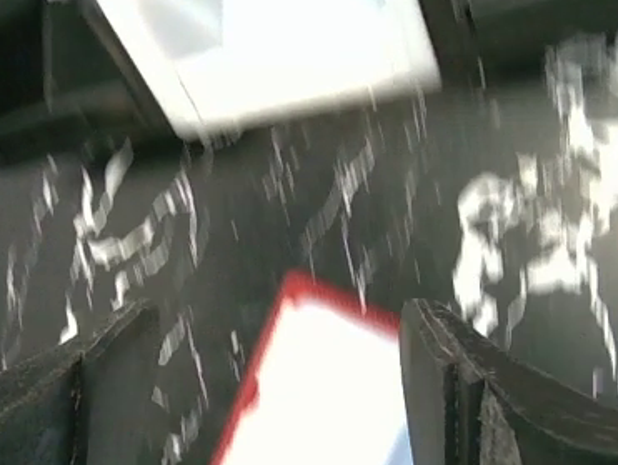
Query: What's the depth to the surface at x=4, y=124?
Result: approximately 12.8 in
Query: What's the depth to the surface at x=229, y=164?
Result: approximately 12.5 in
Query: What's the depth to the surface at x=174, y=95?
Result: approximately 11.1 in
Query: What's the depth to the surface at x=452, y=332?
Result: approximately 4.6 in
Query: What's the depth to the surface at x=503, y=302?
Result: approximately 10.0 in
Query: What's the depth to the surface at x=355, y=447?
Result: approximately 10.4 in
